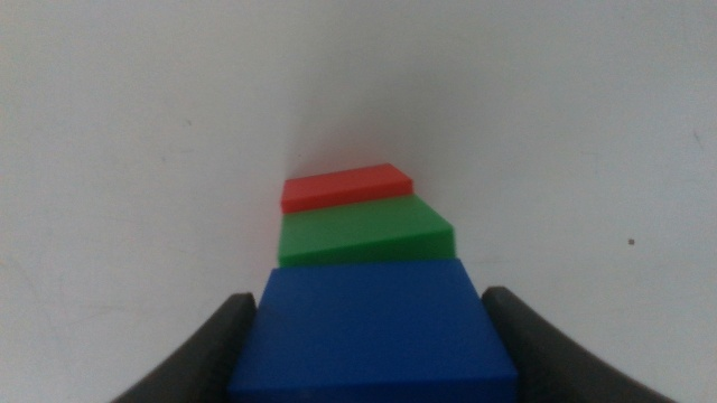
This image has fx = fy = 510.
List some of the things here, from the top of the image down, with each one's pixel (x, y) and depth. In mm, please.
1. red block: [365, 184], 215 mm
2. green block: [403, 227], 191 mm

